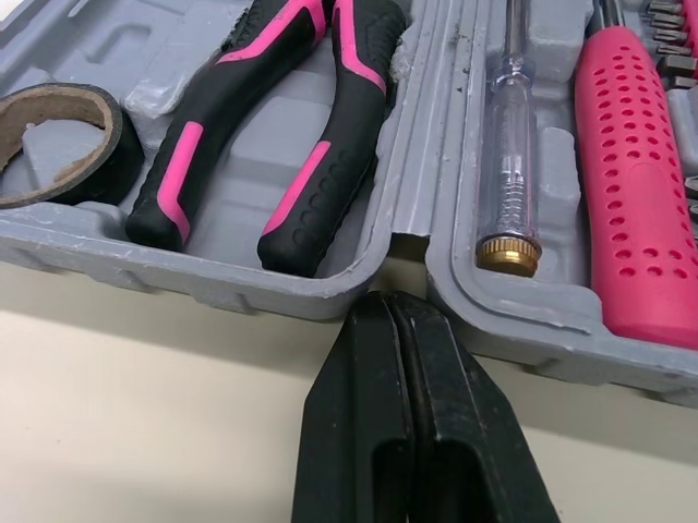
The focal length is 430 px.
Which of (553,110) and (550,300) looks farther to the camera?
(553,110)

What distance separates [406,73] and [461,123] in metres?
0.021

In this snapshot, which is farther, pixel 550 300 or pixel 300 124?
pixel 300 124

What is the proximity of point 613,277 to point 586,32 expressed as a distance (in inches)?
3.59

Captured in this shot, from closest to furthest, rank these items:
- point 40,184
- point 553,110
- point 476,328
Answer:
point 476,328 < point 40,184 < point 553,110

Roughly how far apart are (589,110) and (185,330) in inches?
4.42

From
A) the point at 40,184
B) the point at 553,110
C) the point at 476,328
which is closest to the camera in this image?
the point at 476,328

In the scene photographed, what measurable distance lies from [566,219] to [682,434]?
51mm

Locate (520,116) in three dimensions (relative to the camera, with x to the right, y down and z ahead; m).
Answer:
(0.044, -0.038, 0.111)

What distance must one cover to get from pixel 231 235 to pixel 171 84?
43 millimetres

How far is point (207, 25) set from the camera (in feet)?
0.409

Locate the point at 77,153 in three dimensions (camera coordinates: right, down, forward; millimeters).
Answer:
(-67, -26, 104)

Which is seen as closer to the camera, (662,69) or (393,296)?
(393,296)

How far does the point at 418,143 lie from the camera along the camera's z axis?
9.5 centimetres

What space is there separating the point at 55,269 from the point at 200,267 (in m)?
0.046

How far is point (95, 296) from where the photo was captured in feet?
0.319

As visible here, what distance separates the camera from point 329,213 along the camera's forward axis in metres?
0.091

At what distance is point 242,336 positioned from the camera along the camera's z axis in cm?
9.4

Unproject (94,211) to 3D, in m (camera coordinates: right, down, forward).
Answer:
(-0.054, -0.010, 0.089)

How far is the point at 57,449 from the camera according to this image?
3.32 inches

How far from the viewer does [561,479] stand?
82 millimetres

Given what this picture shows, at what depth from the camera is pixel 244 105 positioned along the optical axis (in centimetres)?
11.3

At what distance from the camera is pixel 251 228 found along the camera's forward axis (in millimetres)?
105
